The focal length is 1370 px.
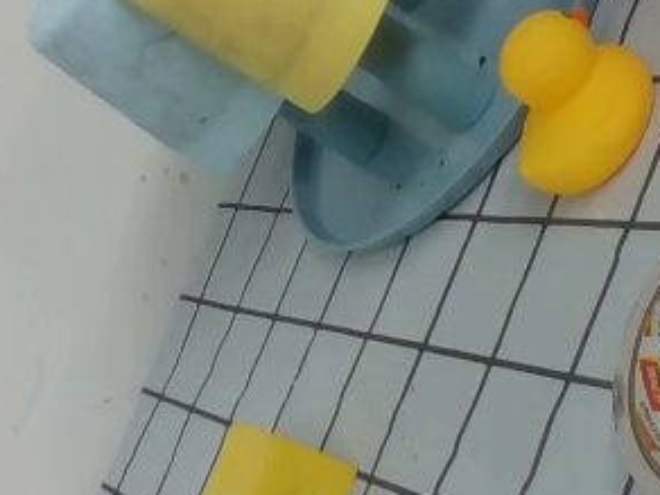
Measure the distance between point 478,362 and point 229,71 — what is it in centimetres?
14.3

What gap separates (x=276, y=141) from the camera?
2.194ft

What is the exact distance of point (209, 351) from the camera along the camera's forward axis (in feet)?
2.07

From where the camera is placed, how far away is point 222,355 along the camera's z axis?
61.3cm

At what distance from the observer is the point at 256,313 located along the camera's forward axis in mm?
604

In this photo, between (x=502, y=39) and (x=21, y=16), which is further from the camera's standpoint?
(x=21, y=16)

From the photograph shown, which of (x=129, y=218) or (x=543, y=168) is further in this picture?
(x=129, y=218)

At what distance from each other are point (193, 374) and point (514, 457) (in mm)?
258

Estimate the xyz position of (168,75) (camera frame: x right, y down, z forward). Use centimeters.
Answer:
(-5.8, -6.1, 49.7)

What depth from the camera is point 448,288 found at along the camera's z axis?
0.48m

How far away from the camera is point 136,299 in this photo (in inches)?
26.58

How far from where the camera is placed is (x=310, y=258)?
0.58 m

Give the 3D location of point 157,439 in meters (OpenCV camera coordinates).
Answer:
(-0.080, 0.089, 0.634)

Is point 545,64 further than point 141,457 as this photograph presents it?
No

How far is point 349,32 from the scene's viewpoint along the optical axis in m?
0.43

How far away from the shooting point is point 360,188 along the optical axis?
1.859ft

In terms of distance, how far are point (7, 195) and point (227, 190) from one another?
11.2 cm

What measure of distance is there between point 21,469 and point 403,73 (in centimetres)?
28.5

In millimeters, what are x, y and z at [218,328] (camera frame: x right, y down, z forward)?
(-51, 37, 631)

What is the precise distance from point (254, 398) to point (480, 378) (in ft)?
0.51

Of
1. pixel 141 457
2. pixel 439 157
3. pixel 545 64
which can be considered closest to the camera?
pixel 545 64

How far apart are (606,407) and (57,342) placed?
34.4 centimetres

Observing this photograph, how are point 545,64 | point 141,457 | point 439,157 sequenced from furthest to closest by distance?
point 141,457, point 439,157, point 545,64
